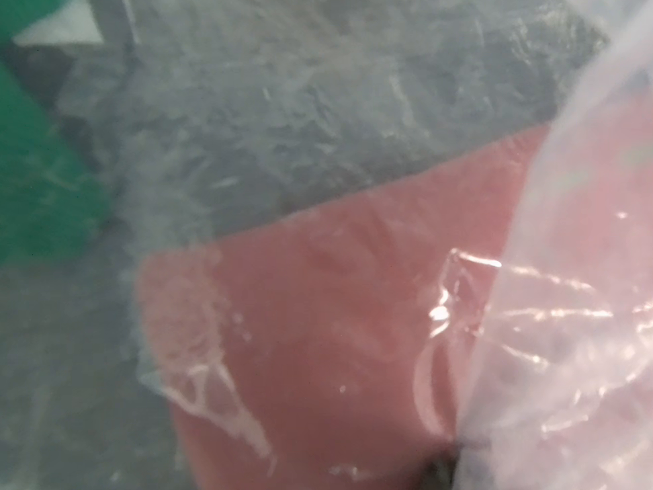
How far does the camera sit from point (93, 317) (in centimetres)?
9.9

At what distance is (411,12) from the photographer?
0.099m

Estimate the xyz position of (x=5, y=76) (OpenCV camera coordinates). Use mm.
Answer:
(-52, -27, 93)

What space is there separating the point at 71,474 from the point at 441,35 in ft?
0.371

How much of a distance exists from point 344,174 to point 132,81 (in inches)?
1.65

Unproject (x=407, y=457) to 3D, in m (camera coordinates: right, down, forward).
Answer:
(0.018, 0.044, 0.098)

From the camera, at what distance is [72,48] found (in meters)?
0.094

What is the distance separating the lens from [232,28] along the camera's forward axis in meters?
0.097

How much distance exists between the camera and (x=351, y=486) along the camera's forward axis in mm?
98

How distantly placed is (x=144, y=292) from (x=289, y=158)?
0.121 feet

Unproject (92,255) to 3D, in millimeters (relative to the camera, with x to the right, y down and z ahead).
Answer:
(-42, 2, 97)

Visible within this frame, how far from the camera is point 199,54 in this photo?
0.097 m

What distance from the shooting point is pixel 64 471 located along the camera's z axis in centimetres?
10.1

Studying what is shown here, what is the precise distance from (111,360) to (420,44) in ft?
0.289

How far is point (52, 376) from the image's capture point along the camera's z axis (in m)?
0.099

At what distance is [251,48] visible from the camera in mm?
97

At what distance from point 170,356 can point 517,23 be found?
0.339ft

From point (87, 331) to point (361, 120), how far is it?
0.215ft
